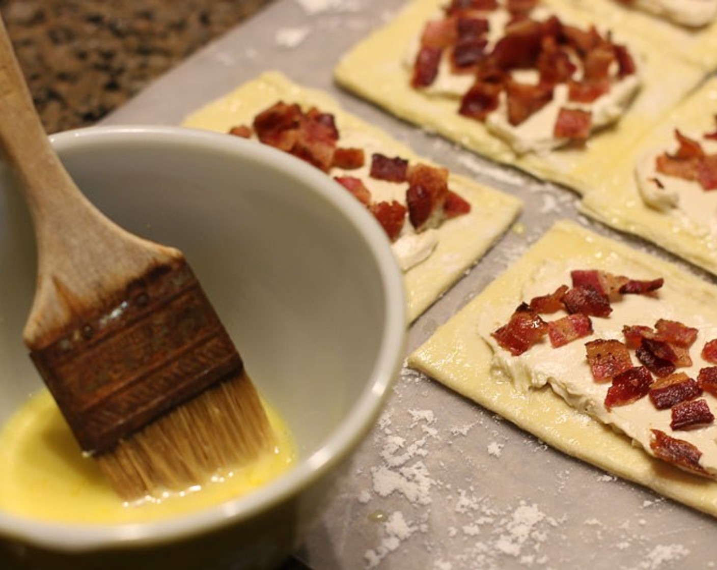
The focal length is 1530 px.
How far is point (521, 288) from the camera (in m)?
0.40
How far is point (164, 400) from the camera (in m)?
0.33
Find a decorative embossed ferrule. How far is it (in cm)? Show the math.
Position in the image: (138, 359)
Opposite edges: (61, 410), (212, 308)
Apparent size = sqrt((212 - 61)^2 + (410 - 308)^2) = 182 px
Physical size: about 3.9 cm
Depth = focal length * physical size / apparent size = 1530 * 3.9 / 182 = 32.8 cm
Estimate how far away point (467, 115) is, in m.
0.45
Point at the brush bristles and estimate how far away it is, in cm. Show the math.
Position in the image: (191, 442)
Opposite edges: (110, 481), (263, 408)
Apparent size = sqrt((263 - 110)^2 + (481 - 408)^2) = 170 px
Physical size: about 3.7 cm
Depth = focal length * physical size / apparent size = 1530 * 3.7 / 170 = 33.3 cm
